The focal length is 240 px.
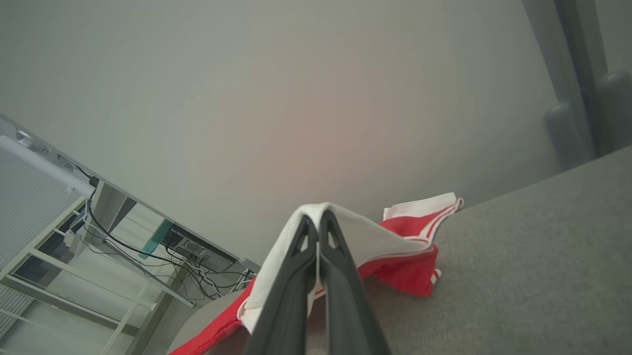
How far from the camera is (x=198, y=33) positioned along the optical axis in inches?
15.11

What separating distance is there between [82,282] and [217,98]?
2.212 m

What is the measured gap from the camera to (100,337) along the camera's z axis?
173.6 cm

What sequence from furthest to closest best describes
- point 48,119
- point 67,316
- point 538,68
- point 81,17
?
1. point 67,316
2. point 48,119
3. point 81,17
4. point 538,68

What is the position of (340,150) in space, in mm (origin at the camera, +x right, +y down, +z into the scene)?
(49, -92, 480)

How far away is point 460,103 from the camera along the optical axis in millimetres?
376

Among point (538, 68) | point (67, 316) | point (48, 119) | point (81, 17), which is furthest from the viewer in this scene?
point (67, 316)

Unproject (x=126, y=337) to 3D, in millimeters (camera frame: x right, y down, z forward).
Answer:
(-1465, 1088, 1826)

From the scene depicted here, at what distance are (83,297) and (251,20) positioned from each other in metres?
2.377

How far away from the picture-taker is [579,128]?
360 mm

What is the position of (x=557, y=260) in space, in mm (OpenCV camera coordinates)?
(158, 42, 153)

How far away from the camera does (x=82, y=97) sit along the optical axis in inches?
19.90

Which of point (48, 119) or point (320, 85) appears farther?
point (48, 119)

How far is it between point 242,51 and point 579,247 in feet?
1.519

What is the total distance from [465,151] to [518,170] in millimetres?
107

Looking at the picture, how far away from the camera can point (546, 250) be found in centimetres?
16.2

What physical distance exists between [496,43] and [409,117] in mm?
144

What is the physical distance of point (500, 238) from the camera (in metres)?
0.192

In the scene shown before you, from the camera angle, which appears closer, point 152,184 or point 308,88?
point 308,88

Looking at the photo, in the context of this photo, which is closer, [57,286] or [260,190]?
[260,190]

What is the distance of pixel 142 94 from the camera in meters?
0.478

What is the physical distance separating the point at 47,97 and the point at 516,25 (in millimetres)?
898

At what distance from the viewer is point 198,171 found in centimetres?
60.0
